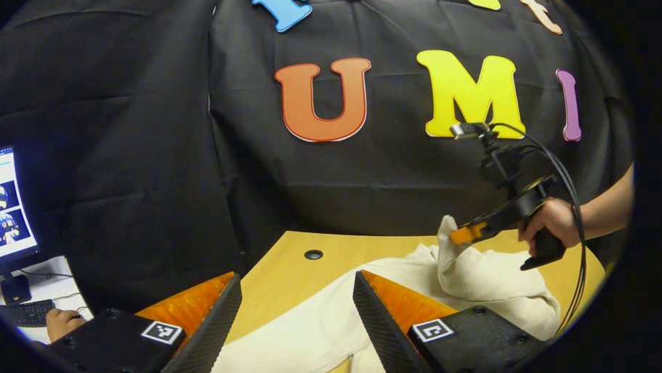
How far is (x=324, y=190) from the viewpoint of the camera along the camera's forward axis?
0.717 m

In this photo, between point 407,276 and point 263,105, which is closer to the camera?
point 407,276

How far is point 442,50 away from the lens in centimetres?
50.9

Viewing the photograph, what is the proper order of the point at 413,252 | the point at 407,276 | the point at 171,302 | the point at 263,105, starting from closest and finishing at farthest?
the point at 171,302 → the point at 407,276 → the point at 413,252 → the point at 263,105

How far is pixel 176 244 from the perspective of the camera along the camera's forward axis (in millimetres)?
617

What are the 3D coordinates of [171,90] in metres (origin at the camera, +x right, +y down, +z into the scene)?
(-0.500, -0.349, 0.543)

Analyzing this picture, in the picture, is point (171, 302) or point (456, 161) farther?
point (456, 161)

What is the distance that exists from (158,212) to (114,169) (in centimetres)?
21.2

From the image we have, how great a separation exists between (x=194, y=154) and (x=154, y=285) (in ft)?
1.793

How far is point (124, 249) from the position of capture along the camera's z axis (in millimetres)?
471

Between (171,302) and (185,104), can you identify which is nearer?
(171,302)

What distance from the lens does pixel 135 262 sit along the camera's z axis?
1.639ft

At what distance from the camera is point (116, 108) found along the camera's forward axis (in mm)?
406

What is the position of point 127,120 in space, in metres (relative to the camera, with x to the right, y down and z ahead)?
(-0.583, -0.216, 0.445)

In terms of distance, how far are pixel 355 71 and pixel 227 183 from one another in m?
0.609

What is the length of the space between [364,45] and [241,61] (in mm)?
423

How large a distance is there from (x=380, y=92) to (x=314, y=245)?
1.729ft

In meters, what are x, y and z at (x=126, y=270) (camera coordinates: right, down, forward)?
(-0.642, 0.321, 0.473)

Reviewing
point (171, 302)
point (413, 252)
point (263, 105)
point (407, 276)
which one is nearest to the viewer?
point (171, 302)

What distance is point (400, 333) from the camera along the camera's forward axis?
7.5 centimetres

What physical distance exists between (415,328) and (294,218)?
28.88 inches

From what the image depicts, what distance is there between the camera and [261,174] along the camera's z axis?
2.468ft

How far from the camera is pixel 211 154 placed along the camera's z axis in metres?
0.705
